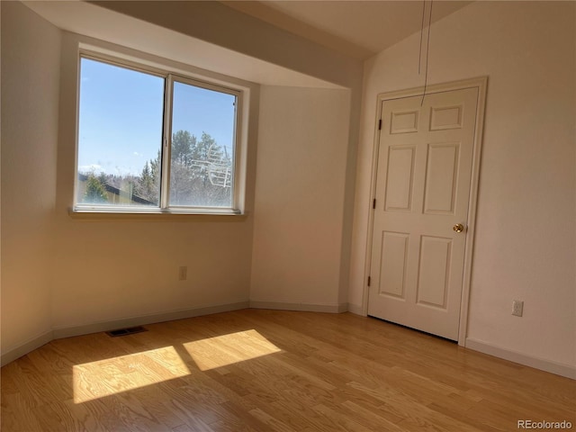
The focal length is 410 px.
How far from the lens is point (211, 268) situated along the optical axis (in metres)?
3.71

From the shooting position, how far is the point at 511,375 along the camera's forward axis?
272 cm

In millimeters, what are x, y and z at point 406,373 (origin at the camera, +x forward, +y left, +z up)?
(2662, -761, -1009)

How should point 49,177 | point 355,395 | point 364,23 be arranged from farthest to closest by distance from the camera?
point 364,23, point 49,177, point 355,395

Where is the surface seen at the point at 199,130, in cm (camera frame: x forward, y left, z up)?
(364, 78, 75)

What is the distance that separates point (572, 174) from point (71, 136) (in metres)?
3.39

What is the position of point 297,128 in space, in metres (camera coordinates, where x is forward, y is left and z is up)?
(3.88, -0.09, 0.82)

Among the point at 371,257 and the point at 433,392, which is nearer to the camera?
the point at 433,392

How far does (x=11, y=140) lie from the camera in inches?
94.0

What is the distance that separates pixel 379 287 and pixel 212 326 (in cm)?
153

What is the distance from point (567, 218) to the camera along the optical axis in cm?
275

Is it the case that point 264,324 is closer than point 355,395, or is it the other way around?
point 355,395

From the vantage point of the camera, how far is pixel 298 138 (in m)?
3.89

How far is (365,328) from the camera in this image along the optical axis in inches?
140

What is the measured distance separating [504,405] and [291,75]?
2.79m

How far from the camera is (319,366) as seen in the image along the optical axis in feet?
8.80

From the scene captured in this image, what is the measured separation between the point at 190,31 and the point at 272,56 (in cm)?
71

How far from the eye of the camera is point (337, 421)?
2029 mm

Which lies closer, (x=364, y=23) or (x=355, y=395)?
(x=355, y=395)

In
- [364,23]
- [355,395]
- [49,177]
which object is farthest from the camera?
[364,23]

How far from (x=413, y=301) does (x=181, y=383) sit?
2086 mm

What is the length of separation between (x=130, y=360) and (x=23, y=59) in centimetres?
193

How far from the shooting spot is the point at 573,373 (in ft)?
8.90
